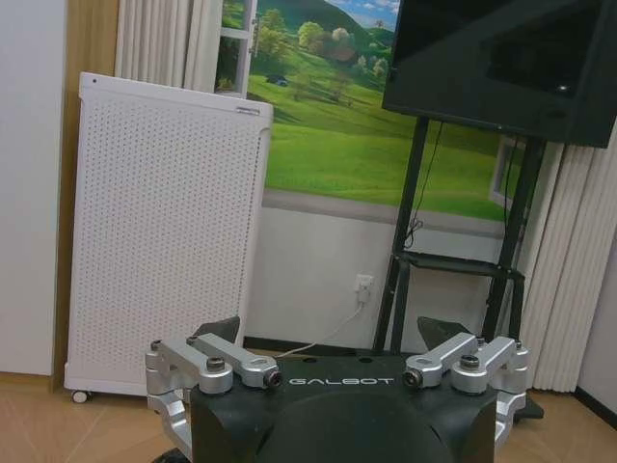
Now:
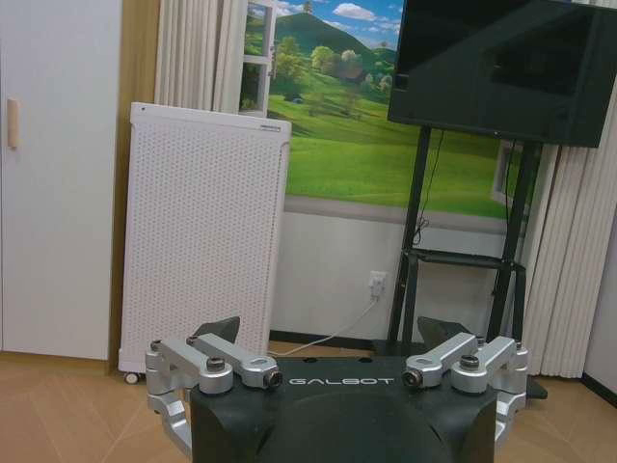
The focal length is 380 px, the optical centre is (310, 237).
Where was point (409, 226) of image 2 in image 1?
[400, 226]
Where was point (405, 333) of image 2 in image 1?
[394, 341]
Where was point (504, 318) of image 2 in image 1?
[497, 329]
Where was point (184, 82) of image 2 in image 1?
[150, 54]
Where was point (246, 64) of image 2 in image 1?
[223, 37]
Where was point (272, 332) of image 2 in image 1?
[246, 339]
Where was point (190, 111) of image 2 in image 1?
[152, 86]
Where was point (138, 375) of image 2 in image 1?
[88, 393]
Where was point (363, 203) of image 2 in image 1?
[351, 199]
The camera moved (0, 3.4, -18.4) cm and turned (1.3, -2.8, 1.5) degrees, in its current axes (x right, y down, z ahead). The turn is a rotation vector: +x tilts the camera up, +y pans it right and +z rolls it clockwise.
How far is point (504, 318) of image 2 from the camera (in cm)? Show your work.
Match in image 1: (497, 329)
Lens distortion: small
Without the rotation = (497, 329) rotated by (-1.3, 2.8, -1.5) degrees = (524, 335)
Shift in x = 524 − 504 = 20 px
Pixels from centre = 524 − 310 = 214 px
Depth = (focal length × move right − pixels from centre × move ahead) / shift = (380 × 0 − 214 × (-18.4)) / 20 = (0 − (-3937.6)) / 20 = 3937.6 / 20 = 196.9 cm
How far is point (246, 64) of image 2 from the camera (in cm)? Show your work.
Match in image 1: (223, 37)
Lens distortion: small
Without the rotation = (223, 37) rotated by (-1.3, 2.8, -1.5) degrees = (238, 52)
Shift in y = 52 − 64 = -12 px
Pixels from centre = 52 − 237 = -185 px
Depth = (focal length × move down − pixels from centre × move ahead) / shift = (380 × 3.4 − (-185) × (-18.4)) / (-12) = (1292 − 3404) / (-12) = -2112 / (-12) = 176.0 cm
